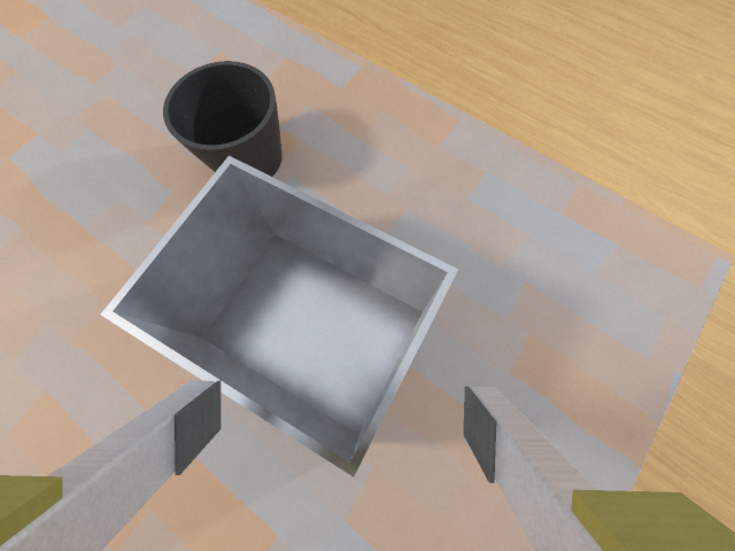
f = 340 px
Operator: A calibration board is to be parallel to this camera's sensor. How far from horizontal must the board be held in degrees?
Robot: 18 degrees
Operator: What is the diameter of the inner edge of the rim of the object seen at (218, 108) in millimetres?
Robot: 80 mm
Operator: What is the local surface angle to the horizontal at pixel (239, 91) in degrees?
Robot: 80 degrees
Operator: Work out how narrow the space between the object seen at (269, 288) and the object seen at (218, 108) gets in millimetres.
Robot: 40 mm
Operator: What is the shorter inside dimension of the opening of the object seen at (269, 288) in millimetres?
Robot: 105 mm
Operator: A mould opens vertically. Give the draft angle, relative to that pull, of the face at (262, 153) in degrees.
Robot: 10 degrees
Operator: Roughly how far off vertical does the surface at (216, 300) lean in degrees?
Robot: 0 degrees
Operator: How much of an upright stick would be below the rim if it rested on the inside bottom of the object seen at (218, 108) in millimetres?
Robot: 67 mm
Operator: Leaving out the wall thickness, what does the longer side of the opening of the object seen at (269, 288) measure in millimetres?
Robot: 146 mm
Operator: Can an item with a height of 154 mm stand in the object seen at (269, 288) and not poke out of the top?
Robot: No
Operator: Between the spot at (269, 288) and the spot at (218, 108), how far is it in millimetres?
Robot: 174 mm
